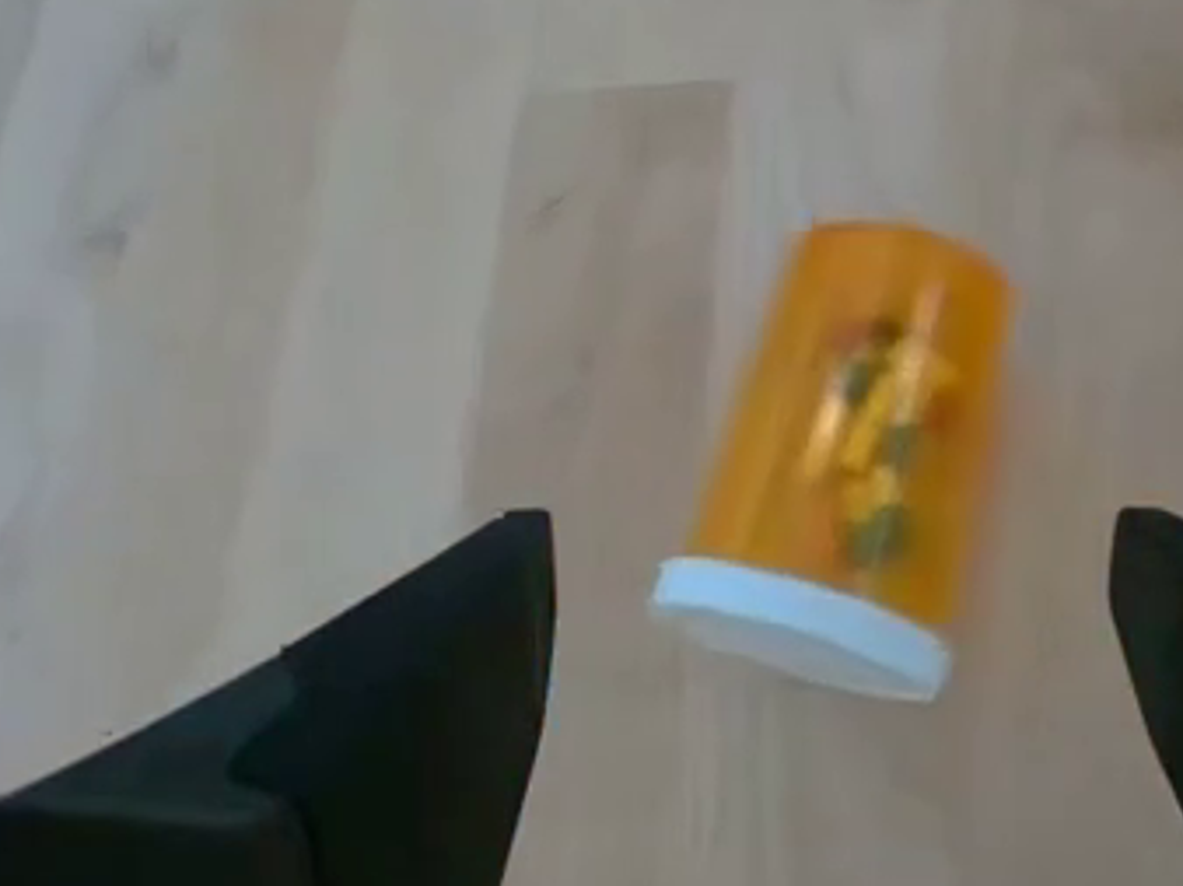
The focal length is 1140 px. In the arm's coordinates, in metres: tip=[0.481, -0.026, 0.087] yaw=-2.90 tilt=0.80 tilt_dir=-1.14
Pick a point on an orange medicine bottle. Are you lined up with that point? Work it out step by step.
Orange medicine bottle: pixel (810, 583)
Spot straight below the gripper: (882, 655)
Offset right in the picture ≈ -0.009 m
Offset up in the picture ≈ 0.009 m
Picture right, in the arm's axes = (cos(yaw), sin(yaw)) = (cos(-2.90), sin(-2.90)) = (-0.971, -0.239)
Picture up, in the arm's axes = (-sin(yaw), cos(yaw)) = (0.239, -0.971)
Move = offset right × picture right + offset up × picture up = -0.009 × (-0.971, -0.239) + 0.009 × (0.239, -0.971) = (0.011, -0.007) m
Goal = tip + move = (0.481, -0.026) + (0.011, -0.007) = (0.492, -0.033) m
Distance to move = √(0.011² + (-0.007)²) = 0.013 m
Lined up (within 0.02 m)? 0.013 < 0.02, so yes
